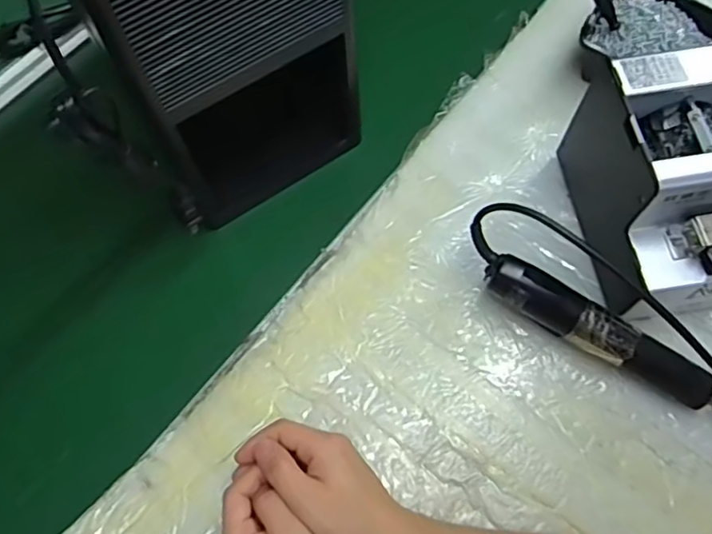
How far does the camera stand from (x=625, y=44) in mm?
610

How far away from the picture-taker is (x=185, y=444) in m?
0.512

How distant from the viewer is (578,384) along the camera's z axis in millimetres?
524

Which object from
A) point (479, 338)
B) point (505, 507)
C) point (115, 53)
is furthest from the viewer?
point (479, 338)

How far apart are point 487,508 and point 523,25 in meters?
0.534

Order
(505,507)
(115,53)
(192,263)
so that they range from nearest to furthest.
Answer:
1. (115,53)
2. (505,507)
3. (192,263)

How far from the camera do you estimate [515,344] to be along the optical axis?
0.539 metres

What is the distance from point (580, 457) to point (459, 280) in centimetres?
18.2

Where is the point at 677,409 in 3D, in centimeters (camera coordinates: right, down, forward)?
(26.9, 11.9, 51.1)

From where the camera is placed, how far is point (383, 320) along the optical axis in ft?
1.806

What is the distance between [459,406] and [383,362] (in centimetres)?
7.5

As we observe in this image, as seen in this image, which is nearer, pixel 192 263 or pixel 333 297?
pixel 333 297

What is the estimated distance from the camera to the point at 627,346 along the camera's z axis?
19.54 inches

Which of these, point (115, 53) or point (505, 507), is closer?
point (115, 53)

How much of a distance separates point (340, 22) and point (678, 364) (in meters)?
0.395

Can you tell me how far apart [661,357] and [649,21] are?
34.4 cm

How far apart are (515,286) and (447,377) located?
9.8 centimetres

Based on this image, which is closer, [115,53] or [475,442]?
[115,53]

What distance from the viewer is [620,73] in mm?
478

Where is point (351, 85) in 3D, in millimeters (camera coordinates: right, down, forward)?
(-5, -171, 575)

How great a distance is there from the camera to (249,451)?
453mm

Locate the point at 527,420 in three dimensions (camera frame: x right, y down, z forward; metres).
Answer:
(0.145, 0.130, 0.514)

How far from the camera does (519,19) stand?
71.6cm
